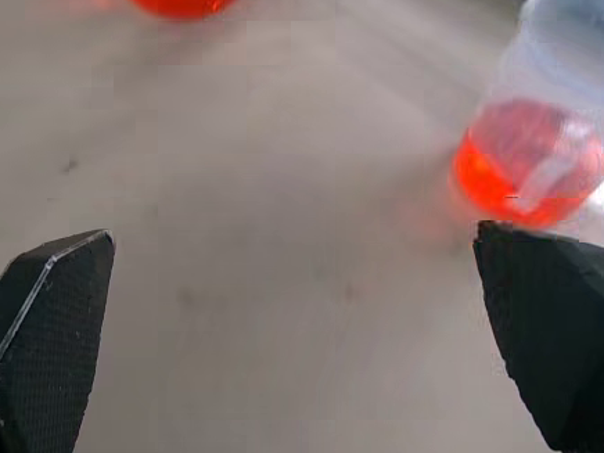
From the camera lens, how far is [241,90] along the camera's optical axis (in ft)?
0.965

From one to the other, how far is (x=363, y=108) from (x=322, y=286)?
0.369 feet

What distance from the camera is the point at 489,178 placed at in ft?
0.825

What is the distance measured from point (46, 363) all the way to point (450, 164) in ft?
0.795

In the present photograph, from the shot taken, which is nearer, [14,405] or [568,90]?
[14,405]

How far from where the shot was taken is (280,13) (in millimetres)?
333

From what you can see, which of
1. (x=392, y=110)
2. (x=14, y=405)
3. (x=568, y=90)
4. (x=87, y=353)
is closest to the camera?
(x=14, y=405)

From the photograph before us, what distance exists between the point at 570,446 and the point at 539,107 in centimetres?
17.3

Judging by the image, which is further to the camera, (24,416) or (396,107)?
(396,107)

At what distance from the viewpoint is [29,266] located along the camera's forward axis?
0.237 ft

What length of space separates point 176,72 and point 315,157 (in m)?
0.093

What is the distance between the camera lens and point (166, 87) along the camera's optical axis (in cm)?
28.9

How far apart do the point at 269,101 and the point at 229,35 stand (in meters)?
0.059

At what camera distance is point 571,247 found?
0.081m

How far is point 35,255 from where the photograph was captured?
0.248 ft

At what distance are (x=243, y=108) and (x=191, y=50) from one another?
0.179 ft

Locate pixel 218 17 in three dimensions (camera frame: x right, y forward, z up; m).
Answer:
(-0.050, 0.326, 0.126)

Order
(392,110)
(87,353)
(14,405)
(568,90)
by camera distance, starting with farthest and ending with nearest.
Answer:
(392,110)
(568,90)
(87,353)
(14,405)

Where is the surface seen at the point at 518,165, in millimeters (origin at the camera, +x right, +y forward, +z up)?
(89, 238, 25)

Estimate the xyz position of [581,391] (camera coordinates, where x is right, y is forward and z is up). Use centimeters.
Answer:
(3.6, 7.6, -2.2)

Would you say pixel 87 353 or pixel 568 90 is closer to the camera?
pixel 87 353

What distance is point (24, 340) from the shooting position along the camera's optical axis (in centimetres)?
6.3

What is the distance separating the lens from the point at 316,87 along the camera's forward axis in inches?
11.90
